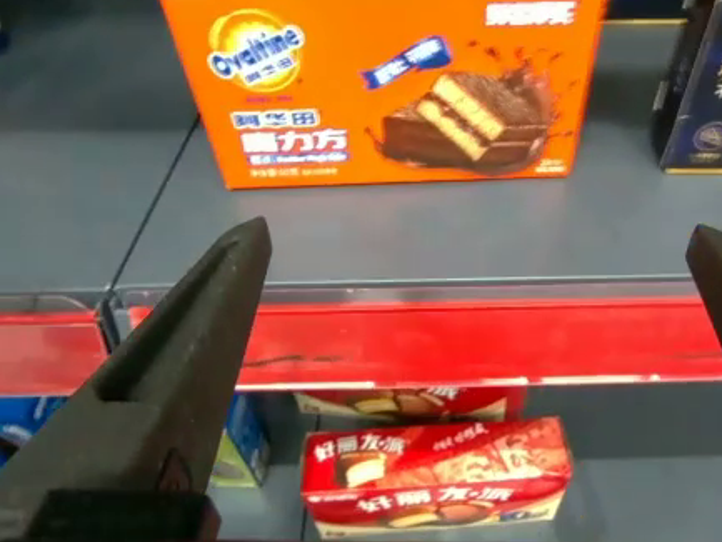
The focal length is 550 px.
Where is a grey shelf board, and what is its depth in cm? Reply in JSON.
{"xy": [52, 127], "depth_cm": 31.9}
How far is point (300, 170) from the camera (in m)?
0.268
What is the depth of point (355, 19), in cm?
21.6
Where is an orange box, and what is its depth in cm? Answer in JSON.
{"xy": [389, 69], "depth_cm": 23.2}
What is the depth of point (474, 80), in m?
0.238
